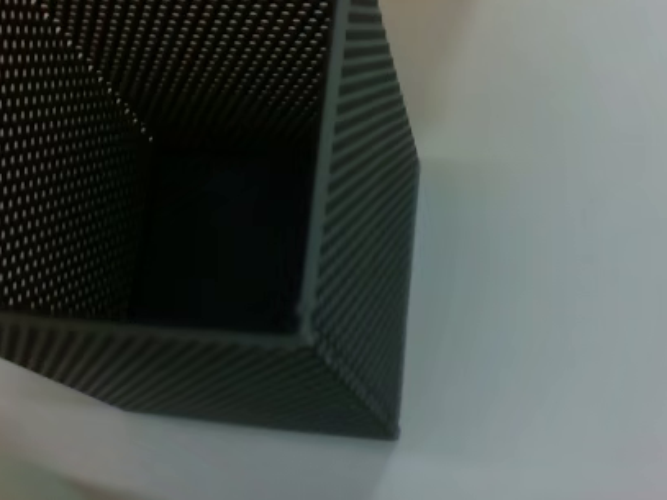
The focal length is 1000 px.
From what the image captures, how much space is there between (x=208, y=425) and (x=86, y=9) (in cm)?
10.5

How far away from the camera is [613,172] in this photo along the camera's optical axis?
0.800 ft

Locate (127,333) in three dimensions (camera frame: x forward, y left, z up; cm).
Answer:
(14.6, 3.0, -1.2)

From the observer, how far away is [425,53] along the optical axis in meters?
0.264

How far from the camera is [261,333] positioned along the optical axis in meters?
0.140

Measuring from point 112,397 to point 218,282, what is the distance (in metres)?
0.043

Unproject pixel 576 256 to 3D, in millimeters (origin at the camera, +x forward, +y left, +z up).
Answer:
(240, -56, -1)

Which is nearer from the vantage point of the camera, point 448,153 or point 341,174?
point 341,174

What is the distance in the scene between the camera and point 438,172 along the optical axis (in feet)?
0.830

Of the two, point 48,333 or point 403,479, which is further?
point 403,479

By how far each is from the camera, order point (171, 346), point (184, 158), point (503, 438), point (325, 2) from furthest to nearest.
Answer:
point (184, 158), point (503, 438), point (325, 2), point (171, 346)

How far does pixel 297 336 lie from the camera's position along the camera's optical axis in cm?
13.9

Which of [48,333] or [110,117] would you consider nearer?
[48,333]

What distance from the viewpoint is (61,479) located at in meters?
0.250

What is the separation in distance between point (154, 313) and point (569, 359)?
102mm

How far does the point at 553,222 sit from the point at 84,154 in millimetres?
111

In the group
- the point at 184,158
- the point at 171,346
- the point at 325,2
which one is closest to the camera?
the point at 171,346

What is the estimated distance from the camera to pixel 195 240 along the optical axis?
0.850 ft

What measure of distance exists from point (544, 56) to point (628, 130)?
2.8cm

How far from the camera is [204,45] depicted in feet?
0.684

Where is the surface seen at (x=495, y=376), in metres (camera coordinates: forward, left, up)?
(0.235, -0.037, -0.029)

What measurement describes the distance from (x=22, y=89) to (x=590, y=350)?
137 millimetres

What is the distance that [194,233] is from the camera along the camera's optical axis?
0.259 meters
